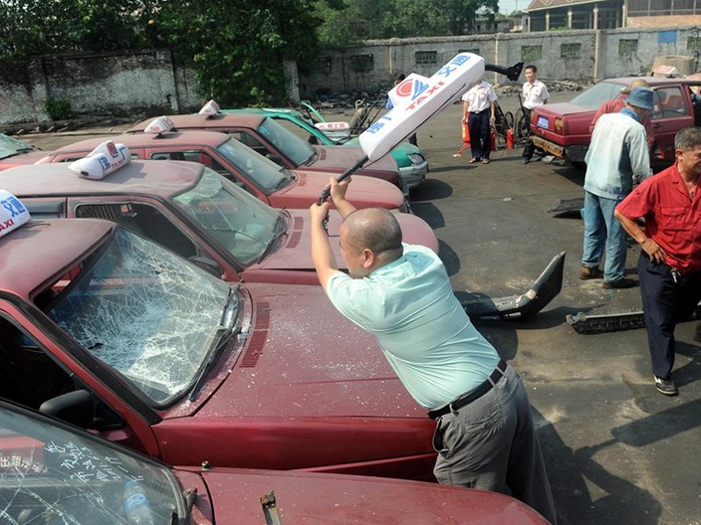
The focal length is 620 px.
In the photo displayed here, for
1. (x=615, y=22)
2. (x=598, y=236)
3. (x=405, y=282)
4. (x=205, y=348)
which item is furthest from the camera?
(x=615, y=22)

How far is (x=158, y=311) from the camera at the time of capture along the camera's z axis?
10.4ft

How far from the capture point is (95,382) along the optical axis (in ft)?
8.38

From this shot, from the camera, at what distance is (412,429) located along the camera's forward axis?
260cm

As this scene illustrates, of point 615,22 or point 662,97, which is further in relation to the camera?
point 615,22

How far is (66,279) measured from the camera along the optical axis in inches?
116

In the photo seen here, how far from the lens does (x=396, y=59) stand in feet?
84.7

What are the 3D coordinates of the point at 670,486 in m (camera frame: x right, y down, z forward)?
(1.74, 1.22, 3.31)

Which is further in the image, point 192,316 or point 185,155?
point 185,155

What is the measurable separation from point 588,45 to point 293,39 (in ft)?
42.6

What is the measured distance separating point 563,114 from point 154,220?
722 cm

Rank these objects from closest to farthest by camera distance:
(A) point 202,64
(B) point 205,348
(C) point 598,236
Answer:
(B) point 205,348 < (C) point 598,236 < (A) point 202,64

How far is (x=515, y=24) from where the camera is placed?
66015 millimetres

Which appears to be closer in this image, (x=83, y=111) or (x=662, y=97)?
(x=662, y=97)

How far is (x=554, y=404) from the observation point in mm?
4127

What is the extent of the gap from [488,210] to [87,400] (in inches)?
274

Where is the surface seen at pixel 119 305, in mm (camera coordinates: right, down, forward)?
(-1137, 214, 3064)

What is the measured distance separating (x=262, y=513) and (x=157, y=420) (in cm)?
75

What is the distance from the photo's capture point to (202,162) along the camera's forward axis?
6013mm

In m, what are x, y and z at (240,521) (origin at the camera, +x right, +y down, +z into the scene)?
(-0.36, 0.84, 2.00)

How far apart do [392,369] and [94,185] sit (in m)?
2.75

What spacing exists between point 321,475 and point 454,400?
2.00ft

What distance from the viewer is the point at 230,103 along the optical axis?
22244 millimetres
